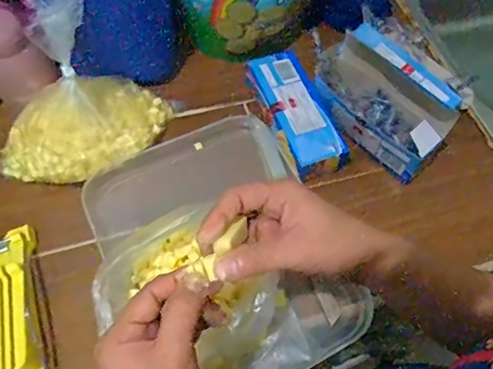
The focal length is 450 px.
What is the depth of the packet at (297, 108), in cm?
59.3
